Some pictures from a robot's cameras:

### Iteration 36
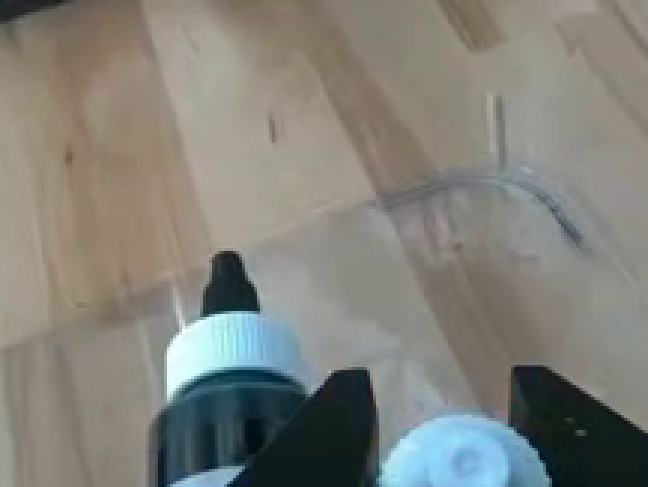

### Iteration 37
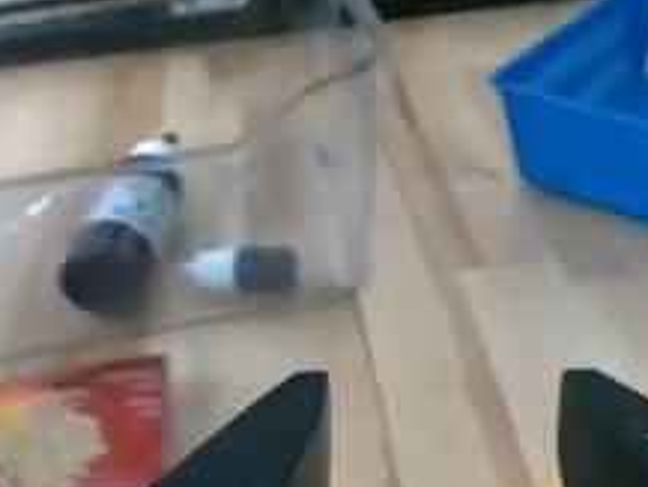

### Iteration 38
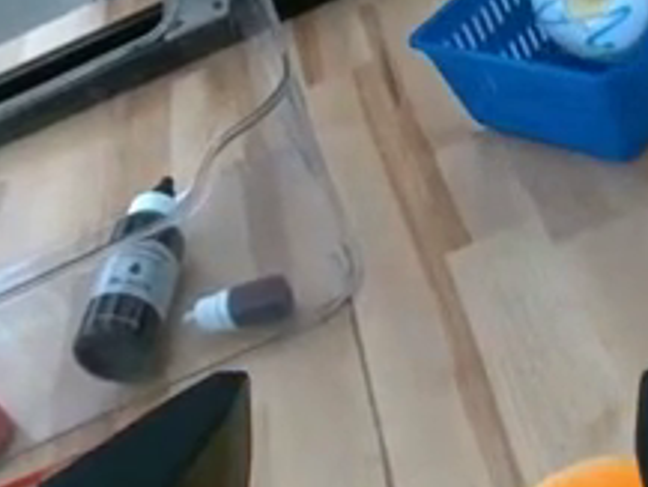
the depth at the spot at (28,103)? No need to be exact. About 66 cm.
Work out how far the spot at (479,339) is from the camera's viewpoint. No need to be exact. About 37 cm.
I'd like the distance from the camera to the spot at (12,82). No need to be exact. About 71 cm.
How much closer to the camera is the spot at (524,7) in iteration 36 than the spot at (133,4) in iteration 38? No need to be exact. 45 cm.
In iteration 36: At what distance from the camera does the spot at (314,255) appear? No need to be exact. About 24 cm.
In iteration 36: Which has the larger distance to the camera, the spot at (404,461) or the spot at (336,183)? The spot at (336,183).
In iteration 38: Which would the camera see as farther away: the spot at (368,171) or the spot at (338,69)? The spot at (338,69).
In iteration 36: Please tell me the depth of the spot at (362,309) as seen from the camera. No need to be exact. About 23 cm.
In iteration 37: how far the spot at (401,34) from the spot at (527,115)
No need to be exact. About 21 cm.
